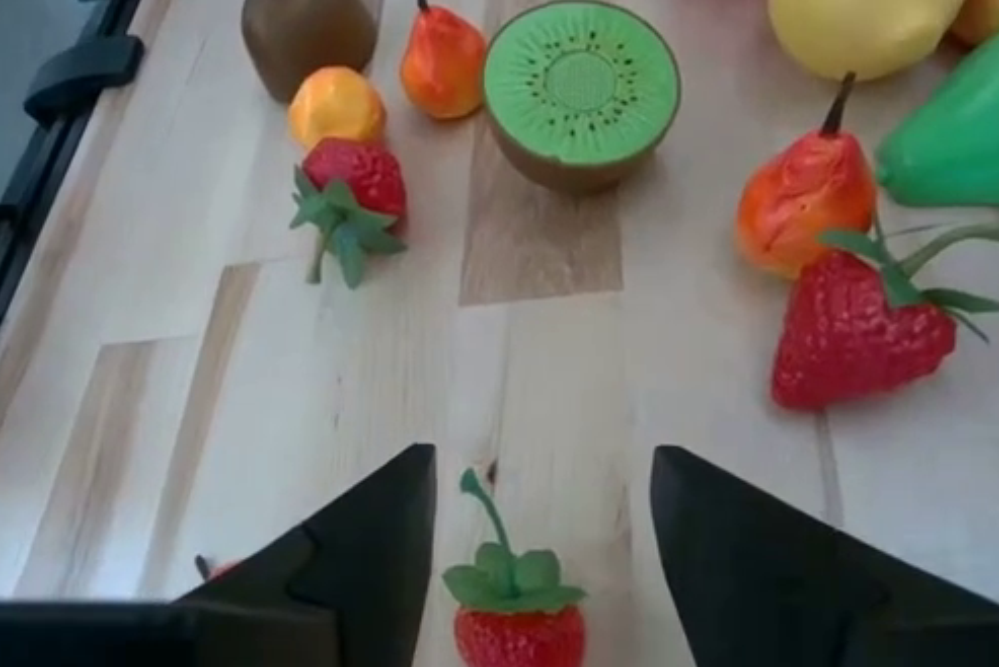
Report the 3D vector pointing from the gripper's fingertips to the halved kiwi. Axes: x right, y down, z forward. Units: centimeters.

(1.4, -9.2, 5.9)

